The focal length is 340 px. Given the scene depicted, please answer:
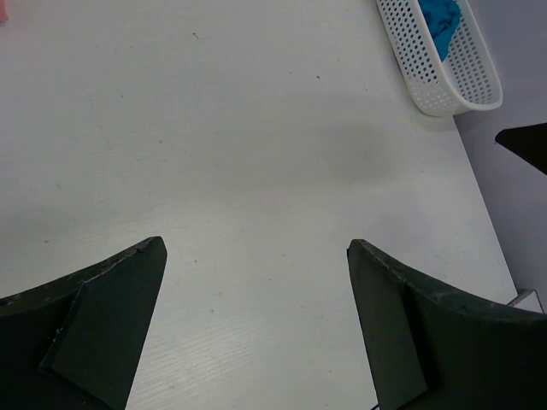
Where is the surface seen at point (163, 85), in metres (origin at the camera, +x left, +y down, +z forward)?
(0.121, -0.143, 0.391)

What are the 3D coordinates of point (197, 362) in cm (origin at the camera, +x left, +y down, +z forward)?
(7.0, 15.5, 33.6)

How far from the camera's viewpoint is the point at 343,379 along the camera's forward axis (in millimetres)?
420

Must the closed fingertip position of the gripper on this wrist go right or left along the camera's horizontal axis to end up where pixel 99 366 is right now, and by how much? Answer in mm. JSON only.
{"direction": "left", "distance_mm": 42}

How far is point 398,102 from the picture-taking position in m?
0.64

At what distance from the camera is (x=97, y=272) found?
0.10 m

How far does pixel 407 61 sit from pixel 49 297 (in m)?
0.72

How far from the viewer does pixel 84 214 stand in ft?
1.03

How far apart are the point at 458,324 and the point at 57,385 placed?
88 mm

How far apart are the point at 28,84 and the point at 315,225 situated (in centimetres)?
35.6

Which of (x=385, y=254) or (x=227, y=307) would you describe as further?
(x=227, y=307)

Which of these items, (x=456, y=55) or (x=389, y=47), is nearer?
(x=389, y=47)

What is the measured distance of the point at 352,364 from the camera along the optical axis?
0.43 meters

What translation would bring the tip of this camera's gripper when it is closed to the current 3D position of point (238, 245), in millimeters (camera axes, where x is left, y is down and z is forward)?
(27, 27, 242)

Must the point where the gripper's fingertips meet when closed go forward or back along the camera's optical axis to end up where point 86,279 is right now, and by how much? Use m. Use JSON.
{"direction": "back", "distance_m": 0.055}

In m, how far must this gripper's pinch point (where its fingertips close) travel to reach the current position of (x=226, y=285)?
0.24

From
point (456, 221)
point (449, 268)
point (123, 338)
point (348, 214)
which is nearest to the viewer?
point (123, 338)

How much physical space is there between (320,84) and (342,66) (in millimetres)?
77

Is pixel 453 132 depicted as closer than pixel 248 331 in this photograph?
No

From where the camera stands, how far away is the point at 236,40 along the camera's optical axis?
466mm

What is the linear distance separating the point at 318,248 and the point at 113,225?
0.26 metres

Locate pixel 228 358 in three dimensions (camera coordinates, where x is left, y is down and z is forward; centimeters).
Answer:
(4.1, 15.8, 35.2)

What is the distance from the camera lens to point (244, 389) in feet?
1.16

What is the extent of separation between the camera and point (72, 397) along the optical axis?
84mm

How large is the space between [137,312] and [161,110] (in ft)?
1.02

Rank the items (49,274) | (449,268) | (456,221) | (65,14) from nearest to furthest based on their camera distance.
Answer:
(49,274) → (65,14) → (449,268) → (456,221)

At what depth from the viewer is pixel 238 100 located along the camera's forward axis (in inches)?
17.40
